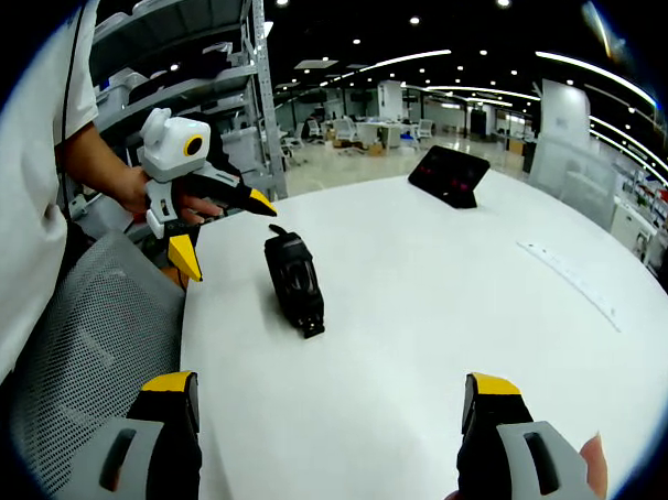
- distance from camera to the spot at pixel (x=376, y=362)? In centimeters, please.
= 20.4
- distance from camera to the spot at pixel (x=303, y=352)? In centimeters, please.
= 21.9
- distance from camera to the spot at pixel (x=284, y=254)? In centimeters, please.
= 22.7
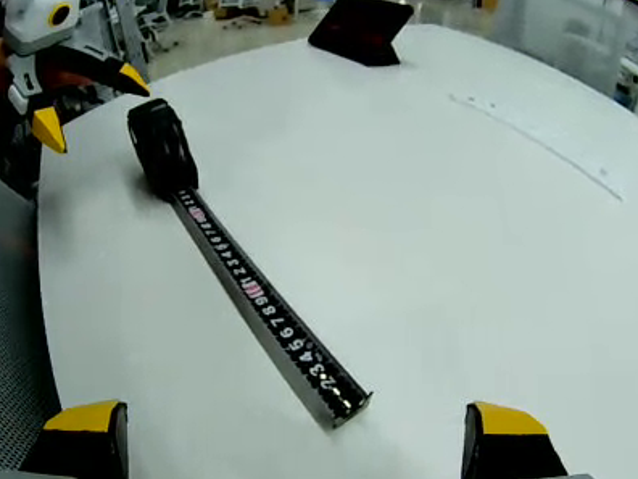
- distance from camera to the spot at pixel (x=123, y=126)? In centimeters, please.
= 42.6
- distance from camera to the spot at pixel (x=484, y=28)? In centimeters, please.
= 374.8
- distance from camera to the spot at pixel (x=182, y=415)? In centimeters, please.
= 16.9
